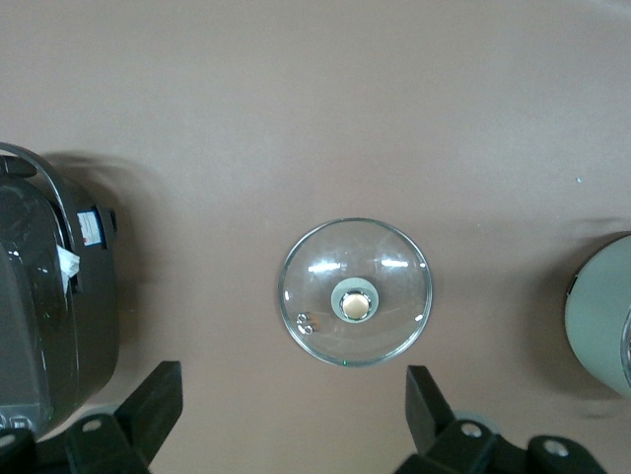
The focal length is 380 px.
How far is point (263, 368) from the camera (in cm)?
62.7
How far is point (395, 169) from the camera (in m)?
0.58
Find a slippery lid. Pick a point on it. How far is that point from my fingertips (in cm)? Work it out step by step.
Where the fingertips would meet: pixel (294, 386), depth ≈ 16.4 cm
Slippery lid: pixel (356, 281), depth ≈ 56.9 cm
Forward = object depth − fingertip depth = 56.9 − 16.4 = 40.5 cm
Right of the fingertips ≈ 6.6 cm
Down from the fingertips ≈ -0.2 cm
Straight-line distance = √(forward² + right² + down²) = √(40.5² + 6.6² + (-0.2)²) = 41.0 cm
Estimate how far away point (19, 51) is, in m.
0.57
